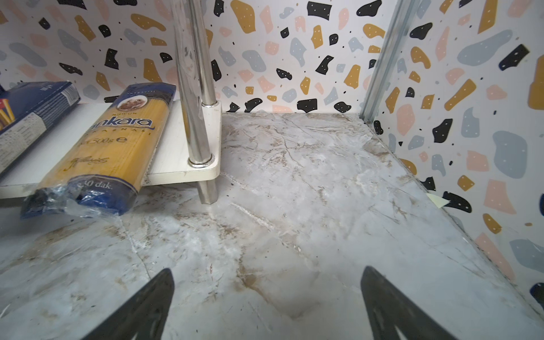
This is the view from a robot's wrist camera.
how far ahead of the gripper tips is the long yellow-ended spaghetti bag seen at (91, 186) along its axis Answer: Close to 6.7 cm.
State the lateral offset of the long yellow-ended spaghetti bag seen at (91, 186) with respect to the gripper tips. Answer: Something like 14.2 cm left.
